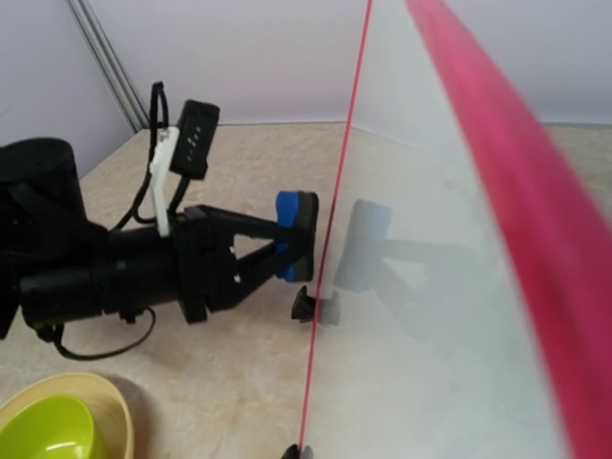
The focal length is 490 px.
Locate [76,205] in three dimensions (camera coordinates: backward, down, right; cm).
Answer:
(-29.8, -1.6, -14.5)

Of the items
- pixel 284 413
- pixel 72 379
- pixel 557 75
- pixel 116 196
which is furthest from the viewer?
pixel 116 196

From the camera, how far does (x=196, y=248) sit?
315mm

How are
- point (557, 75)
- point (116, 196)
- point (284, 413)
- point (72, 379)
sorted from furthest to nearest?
point (116, 196), point (557, 75), point (72, 379), point (284, 413)

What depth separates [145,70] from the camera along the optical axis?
0.863 meters

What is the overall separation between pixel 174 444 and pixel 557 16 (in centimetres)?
56.9

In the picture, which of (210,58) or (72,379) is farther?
(210,58)

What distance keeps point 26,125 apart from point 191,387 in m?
0.709

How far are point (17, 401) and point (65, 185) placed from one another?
0.834 feet

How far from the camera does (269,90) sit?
2.492ft

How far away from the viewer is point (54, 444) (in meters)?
0.371

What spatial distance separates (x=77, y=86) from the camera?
36.42 inches

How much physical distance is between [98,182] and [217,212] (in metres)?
0.465

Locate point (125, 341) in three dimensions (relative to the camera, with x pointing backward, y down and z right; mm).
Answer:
(-444, 107, -167)

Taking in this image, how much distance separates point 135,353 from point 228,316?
95 millimetres

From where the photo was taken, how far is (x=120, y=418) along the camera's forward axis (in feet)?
1.234

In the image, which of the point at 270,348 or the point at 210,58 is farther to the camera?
the point at 210,58

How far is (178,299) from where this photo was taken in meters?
0.331

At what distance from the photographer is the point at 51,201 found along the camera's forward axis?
276 mm

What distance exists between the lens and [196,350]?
0.411 metres

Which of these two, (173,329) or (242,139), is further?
(242,139)

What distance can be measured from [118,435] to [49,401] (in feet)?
0.210

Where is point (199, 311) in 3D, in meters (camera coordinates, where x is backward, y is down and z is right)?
(-0.317, 0.054, -0.067)
